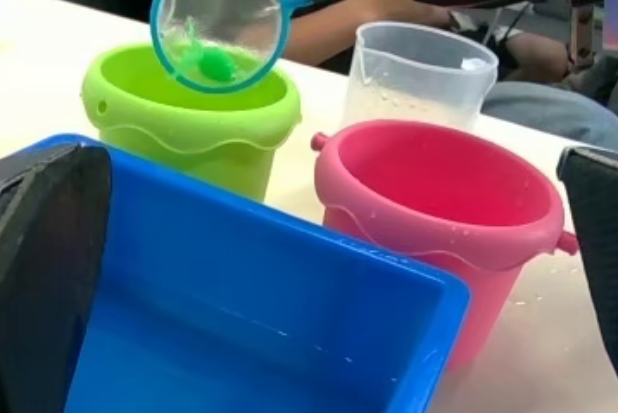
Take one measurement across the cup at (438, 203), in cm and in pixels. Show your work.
Actual size ≈ 10.2 cm
Edge pixels: (367, 123), (512, 288)
Apparent size = √((512 − 367)² + (288 − 123)²) = 220 px
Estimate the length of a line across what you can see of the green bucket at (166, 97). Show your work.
Actual size ≈ 10.1 cm
Edge pixels: (88, 69), (282, 141)
Apparent size = √((282 − 88)² + (141 − 69)²) = 207 px
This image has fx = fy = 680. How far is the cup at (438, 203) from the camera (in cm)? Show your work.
Depth = focal length × actual size ÷ apparent size = 680 × 10.2 ÷ 220 = 31.5 cm
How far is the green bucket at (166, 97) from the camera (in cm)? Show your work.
Depth = focal length × actual size ÷ apparent size = 680 × 10.1 ÷ 207 = 33.2 cm
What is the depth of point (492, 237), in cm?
26.5
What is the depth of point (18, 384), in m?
0.07
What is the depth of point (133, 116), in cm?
31.0
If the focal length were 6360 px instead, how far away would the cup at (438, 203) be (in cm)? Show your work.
Depth = focal length × actual size ÷ apparent size = 6360 × 10.2 ÷ 220 = 294.9 cm
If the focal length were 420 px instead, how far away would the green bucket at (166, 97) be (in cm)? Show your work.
Depth = focal length × actual size ÷ apparent size = 420 × 10.1 ÷ 207 = 20.5 cm
